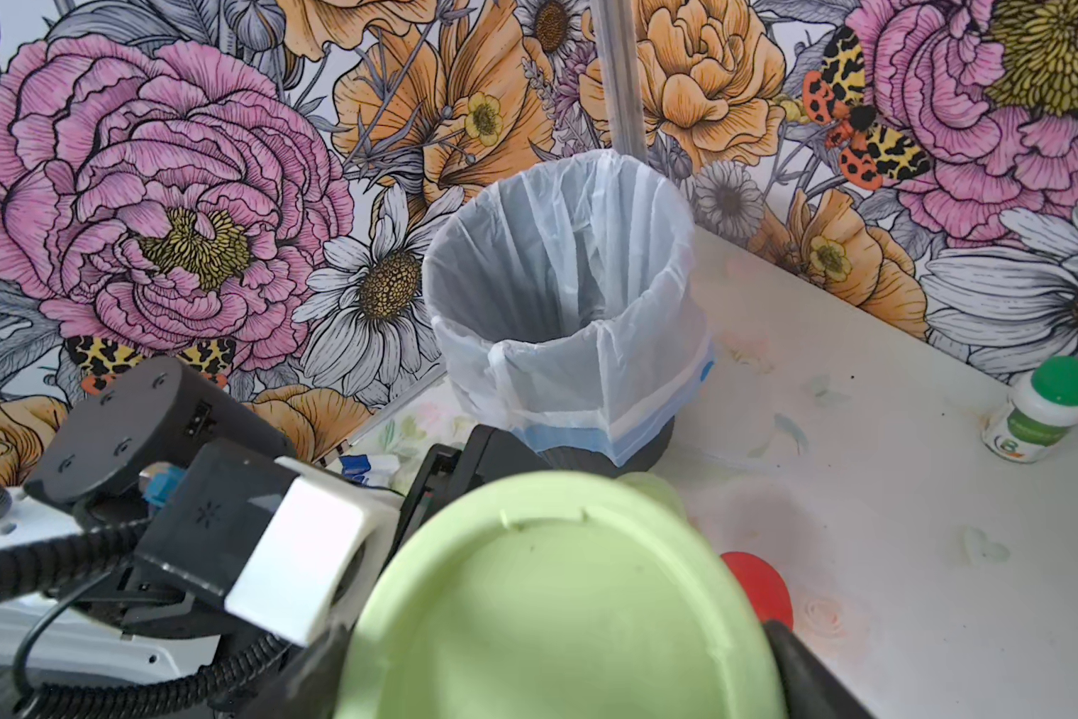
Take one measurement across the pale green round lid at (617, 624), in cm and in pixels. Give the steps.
True size: about 6.5 cm
Opposite edges: (356, 624), (759, 624)
Apparent size = 759 - 356 = 403 px
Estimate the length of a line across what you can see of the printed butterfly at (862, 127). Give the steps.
True size: about 13.7 cm
Opposite edges: (823, 61), (895, 181)
Apparent size = sqrt((895 - 823)^2 + (181 - 61)^2) = 140 px
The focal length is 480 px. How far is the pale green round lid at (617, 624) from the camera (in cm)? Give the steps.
Distance from the camera = focal length * true size / apparent size = 480 * 6.5 / 403 = 7.7 cm
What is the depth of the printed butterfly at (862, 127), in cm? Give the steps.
Distance from the camera = focal length * true size / apparent size = 480 * 13.7 / 140 = 47.0 cm
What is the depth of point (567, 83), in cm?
67.7
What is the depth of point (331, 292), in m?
0.638
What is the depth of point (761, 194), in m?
0.647
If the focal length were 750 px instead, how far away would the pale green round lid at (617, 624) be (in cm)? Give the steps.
Distance from the camera = focal length * true size / apparent size = 750 * 6.5 / 403 = 12.1 cm
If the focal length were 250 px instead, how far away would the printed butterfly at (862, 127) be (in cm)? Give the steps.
Distance from the camera = focal length * true size / apparent size = 250 * 13.7 / 140 = 24.5 cm
